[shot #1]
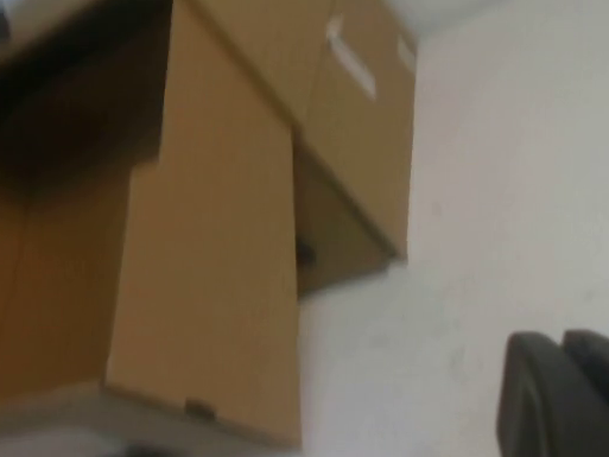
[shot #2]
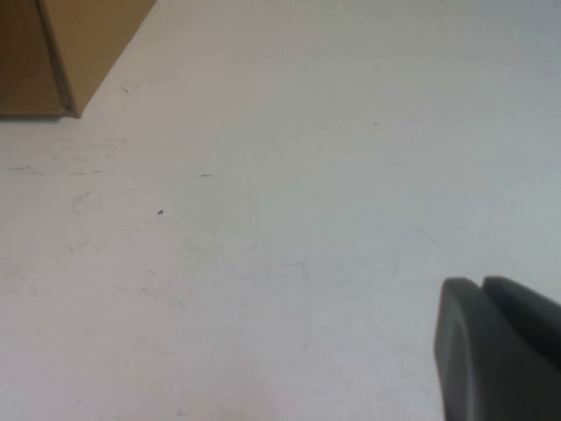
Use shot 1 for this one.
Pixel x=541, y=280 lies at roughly 43.4 centimeters from the camera.
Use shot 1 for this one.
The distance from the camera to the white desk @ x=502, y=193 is 50.4 centimeters.
